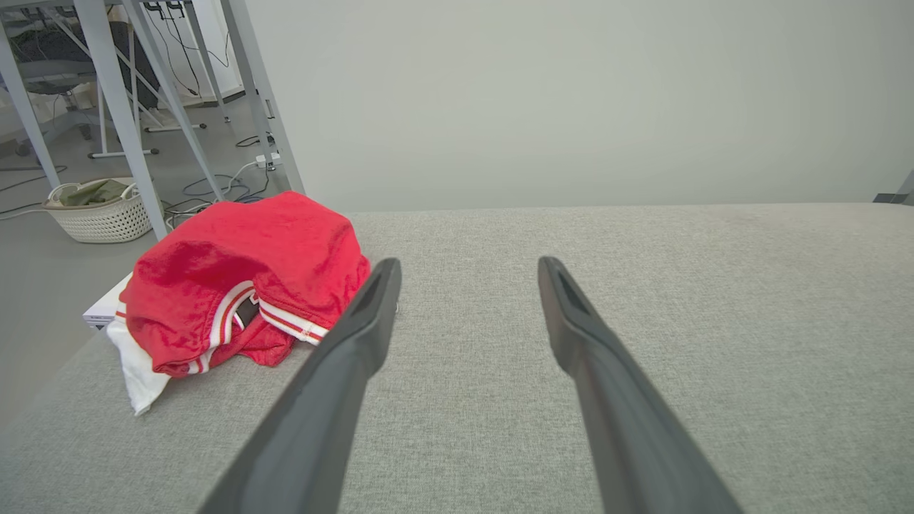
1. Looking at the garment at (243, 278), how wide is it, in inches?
I'd estimate 5 inches.
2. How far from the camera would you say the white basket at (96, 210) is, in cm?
Somewhere near 101 centimetres.
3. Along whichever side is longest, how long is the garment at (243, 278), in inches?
It's 9 inches long.
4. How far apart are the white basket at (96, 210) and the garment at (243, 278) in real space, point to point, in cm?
I get 118 centimetres.
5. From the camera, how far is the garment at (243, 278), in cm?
Estimated at 28 centimetres.
